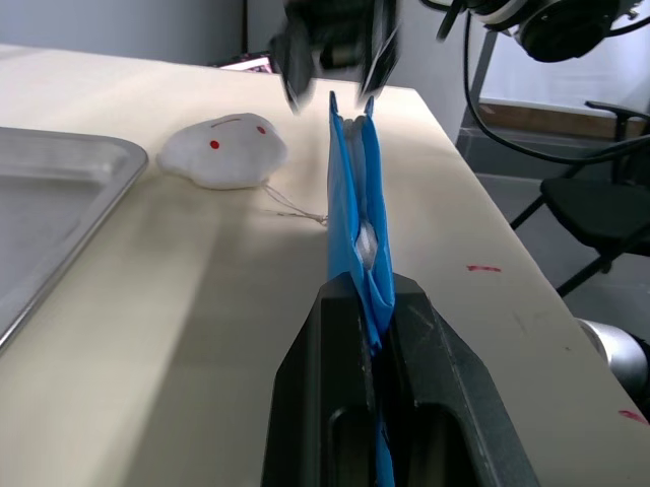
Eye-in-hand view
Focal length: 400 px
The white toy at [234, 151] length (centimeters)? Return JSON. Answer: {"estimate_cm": 9.3}
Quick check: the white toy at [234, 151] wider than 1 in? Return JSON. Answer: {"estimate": true}
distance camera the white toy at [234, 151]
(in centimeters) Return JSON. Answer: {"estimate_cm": 28.6}
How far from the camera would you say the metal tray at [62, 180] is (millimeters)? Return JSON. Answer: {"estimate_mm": 291}
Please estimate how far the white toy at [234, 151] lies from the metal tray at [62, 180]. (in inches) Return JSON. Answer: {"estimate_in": 5.1}
